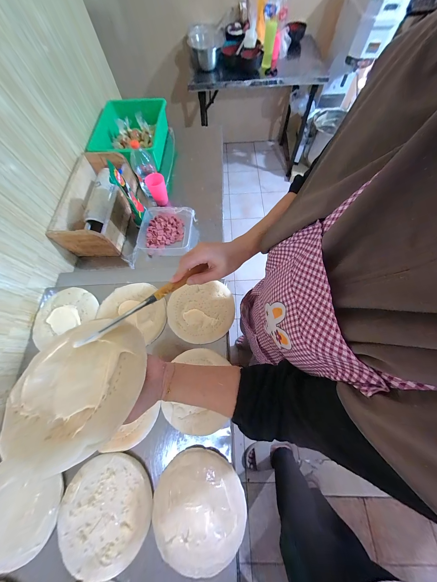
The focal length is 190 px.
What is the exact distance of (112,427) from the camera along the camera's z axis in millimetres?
230

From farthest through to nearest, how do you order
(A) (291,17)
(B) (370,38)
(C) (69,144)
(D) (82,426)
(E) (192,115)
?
1. (E) (192,115)
2. (A) (291,17)
3. (B) (370,38)
4. (C) (69,144)
5. (D) (82,426)

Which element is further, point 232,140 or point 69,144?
point 232,140

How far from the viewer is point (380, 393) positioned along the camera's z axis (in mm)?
144

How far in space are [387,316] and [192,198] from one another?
1.925m

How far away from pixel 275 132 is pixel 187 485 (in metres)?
2.889

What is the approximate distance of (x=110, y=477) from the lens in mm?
433

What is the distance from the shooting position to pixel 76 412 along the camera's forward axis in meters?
0.240

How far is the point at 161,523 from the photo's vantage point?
0.402m

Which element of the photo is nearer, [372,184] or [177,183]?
[372,184]

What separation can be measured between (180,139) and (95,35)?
0.713 m

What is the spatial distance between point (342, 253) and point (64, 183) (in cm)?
101.1

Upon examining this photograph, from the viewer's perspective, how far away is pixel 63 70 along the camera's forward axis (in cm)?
85.0

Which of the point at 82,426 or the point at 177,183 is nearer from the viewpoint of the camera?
the point at 82,426

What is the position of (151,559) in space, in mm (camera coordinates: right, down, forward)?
(-139, 560, 392)

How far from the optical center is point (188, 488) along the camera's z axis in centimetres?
42.1

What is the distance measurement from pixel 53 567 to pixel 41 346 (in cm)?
48.4

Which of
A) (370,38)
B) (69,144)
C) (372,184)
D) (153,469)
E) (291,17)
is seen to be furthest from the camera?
(291,17)

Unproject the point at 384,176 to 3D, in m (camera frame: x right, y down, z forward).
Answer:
(0.116, -0.080, 0.132)

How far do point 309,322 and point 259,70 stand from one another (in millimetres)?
1827

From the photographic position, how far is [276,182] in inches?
74.57

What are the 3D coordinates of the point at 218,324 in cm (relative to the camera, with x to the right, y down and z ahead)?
(0.0, 9.7, 53.9)

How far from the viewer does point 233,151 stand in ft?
6.584
